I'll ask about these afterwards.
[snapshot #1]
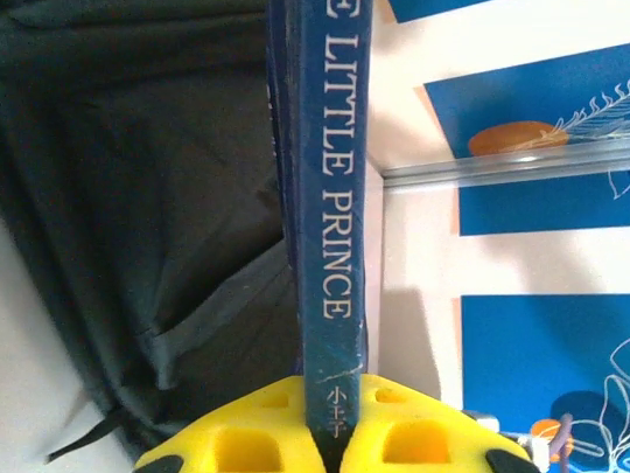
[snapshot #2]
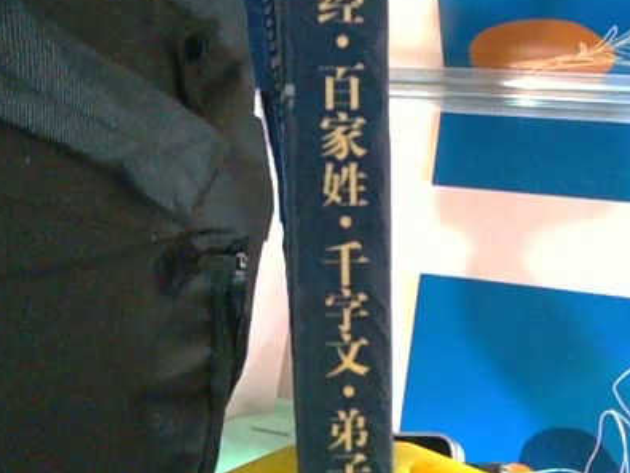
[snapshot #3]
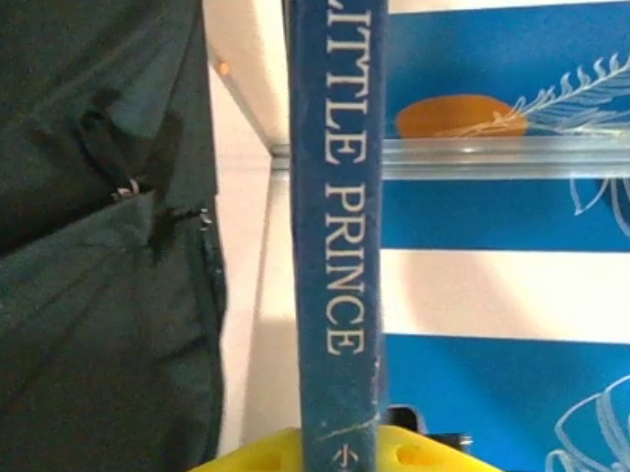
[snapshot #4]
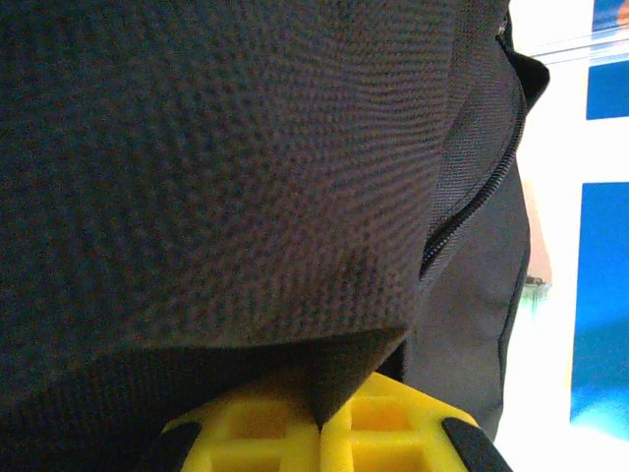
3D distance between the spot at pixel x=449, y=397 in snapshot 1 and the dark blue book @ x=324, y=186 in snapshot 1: 815mm
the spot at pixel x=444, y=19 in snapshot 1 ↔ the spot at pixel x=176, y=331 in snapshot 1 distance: 456mm
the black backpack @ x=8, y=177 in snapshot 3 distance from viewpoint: 239mm
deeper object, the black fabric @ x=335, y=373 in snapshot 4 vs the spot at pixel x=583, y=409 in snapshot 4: The spot at pixel x=583, y=409 in snapshot 4
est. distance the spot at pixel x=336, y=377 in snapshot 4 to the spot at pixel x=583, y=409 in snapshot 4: 775mm
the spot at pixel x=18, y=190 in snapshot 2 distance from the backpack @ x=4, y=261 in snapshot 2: 27mm
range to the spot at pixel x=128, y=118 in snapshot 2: 247mm
